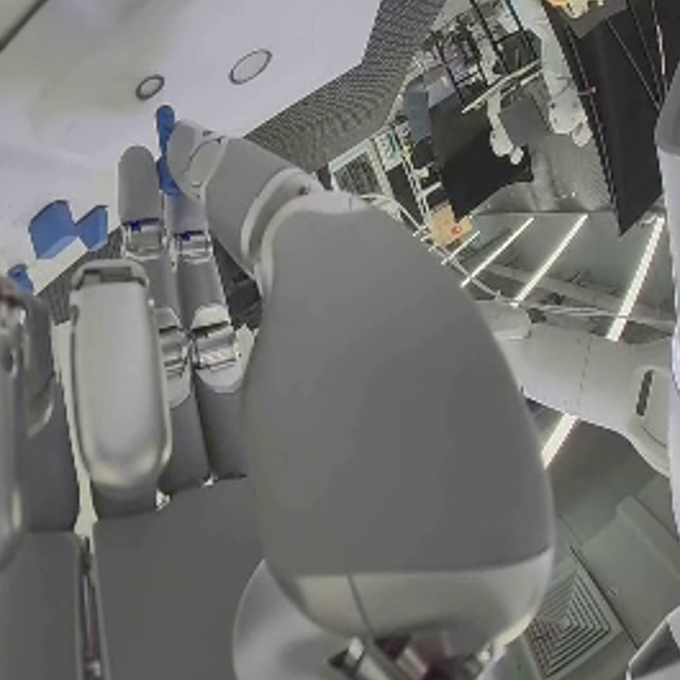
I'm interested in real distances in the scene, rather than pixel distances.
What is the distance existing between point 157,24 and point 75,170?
77mm

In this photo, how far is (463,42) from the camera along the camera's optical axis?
6.265 ft

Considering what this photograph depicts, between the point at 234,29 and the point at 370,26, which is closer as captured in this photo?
the point at 234,29

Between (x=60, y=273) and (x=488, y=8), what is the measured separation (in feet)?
8.85

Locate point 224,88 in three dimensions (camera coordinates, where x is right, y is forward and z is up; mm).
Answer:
(-54, 141, 97)

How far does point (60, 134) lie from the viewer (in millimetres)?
87

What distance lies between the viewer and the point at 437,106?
2417 millimetres

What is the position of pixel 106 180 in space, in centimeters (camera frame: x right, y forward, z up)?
(-12.0, 14.2, 6.4)

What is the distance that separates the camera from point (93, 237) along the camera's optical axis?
16.0 cm

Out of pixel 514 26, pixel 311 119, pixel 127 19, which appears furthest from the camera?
pixel 514 26

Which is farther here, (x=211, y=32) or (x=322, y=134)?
(x=322, y=134)

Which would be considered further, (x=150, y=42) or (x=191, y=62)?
(x=191, y=62)

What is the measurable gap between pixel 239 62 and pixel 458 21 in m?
2.50

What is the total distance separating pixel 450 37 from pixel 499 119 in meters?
0.71

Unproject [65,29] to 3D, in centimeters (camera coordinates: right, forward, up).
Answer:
(-6.7, 5.2, 6.1)

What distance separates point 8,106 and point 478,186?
3.29 m

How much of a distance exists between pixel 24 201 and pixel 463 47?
2.55 metres

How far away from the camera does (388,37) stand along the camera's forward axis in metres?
0.21

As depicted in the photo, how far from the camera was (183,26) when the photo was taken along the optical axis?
0.273 feet

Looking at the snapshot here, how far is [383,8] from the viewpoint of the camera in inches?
6.69

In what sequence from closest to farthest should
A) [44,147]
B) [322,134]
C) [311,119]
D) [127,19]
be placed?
1. [127,19]
2. [44,147]
3. [311,119]
4. [322,134]

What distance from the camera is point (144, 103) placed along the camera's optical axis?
0.11 meters

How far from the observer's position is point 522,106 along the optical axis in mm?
2192
